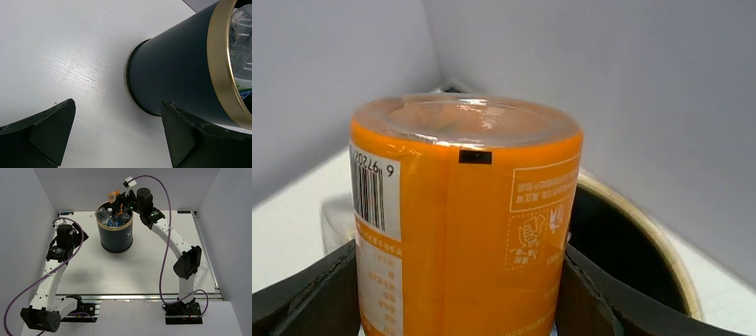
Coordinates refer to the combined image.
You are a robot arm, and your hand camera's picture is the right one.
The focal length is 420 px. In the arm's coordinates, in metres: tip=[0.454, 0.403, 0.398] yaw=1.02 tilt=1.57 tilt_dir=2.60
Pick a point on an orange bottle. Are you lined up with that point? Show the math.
Orange bottle: at (457, 280)
Spot straight below the gripper: (460, 247)
Offset right in the picture ≈ 0.005 m
Offset up in the picture ≈ -0.033 m
Picture right, in the arm's axes = (cos(yaw), sin(yaw)) = (cos(1.02), sin(1.02)) = (0.523, 0.852)
Picture up, in the arm's axes = (-sin(yaw), cos(yaw)) = (-0.852, 0.523)
Move = offset right × picture right + offset up × picture up = 0.005 × (0.523, 0.852) + (-0.033) × (-0.852, 0.523) = (0.031, -0.013) m
Target = tip + move = (0.454, 0.403) + (0.031, -0.013) = (0.485, 0.390) m
Distance to move = √(0.031² + (-0.013)²) = 0.034 m
Lined up (within 0.02 m)? 0.034 ≥ 0.02, so no
